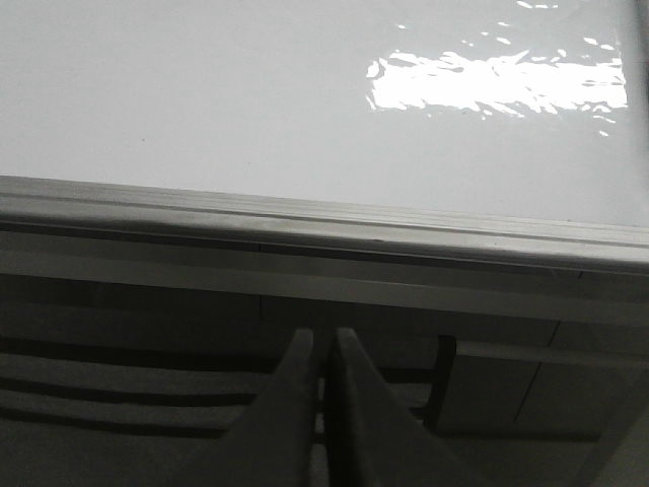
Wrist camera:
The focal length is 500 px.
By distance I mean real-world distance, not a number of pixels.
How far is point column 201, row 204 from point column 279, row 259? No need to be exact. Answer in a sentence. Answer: A string stretched from point column 201, row 204 to point column 279, row 259 would measure 5 cm.
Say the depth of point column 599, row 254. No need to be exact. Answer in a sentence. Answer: From the viewpoint of this photo, point column 599, row 254 is 24 cm away.
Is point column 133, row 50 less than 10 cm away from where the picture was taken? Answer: no
